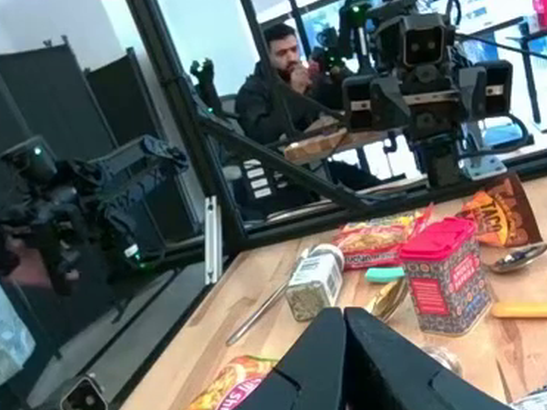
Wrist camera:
Estimate the actual length of the red-lidded shaker located at column 441, row 252. (in centimeters) Format: JSON Answer: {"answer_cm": 9.6}
Would the red-lidded shaker located at column 441, row 252 make it through a 3 cm-wide passage? Format: JSON Answer: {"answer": false}
